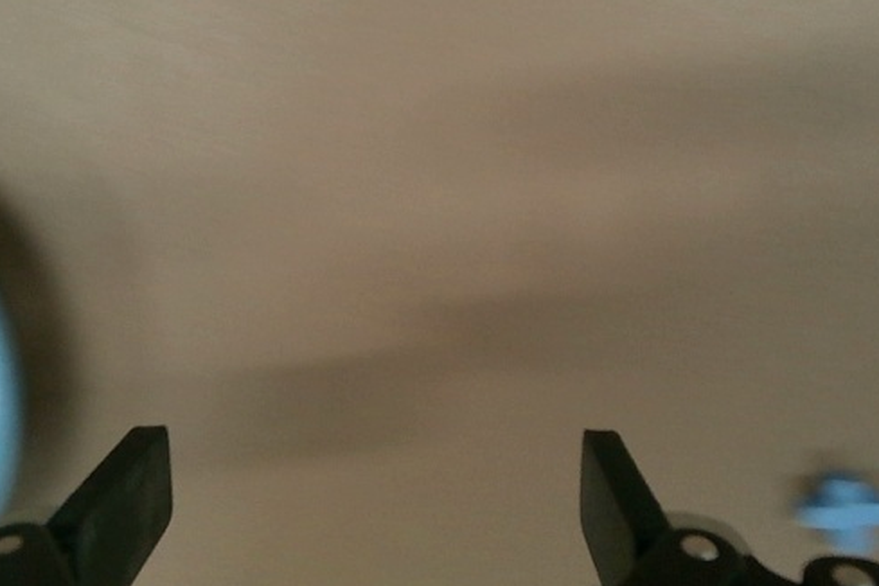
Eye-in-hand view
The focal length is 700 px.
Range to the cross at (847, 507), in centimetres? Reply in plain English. Measured from the camera, the cross at (847, 507) is 24.2 cm away.
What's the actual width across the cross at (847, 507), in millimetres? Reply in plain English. A gripper closing on the cross at (847, 507) needs an opening of about 26 mm.
